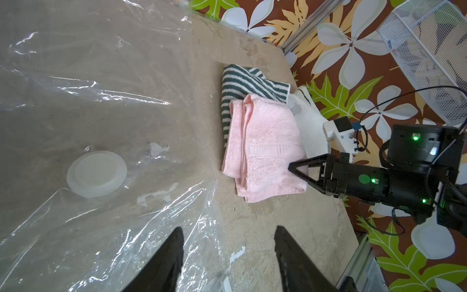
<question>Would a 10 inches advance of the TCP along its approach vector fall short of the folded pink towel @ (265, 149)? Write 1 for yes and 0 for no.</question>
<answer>0</answer>
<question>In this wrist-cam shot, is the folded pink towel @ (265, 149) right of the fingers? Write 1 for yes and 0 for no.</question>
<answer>1</answer>
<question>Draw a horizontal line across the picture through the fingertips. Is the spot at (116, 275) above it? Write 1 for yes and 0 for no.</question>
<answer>0.</answer>
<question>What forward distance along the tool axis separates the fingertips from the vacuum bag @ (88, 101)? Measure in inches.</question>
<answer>It's 6.5 inches.</answer>
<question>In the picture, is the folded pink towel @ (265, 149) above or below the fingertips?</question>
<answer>The folded pink towel @ (265, 149) appears above the fingertips in the picture.</answer>
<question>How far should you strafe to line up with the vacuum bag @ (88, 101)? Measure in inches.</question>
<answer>It comes to 7.9 inches to the left.</answer>
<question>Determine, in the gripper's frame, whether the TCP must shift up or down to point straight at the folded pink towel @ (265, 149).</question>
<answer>It's down.</answer>
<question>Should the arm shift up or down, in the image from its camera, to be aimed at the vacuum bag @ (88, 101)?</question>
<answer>The gripper should go up.</answer>
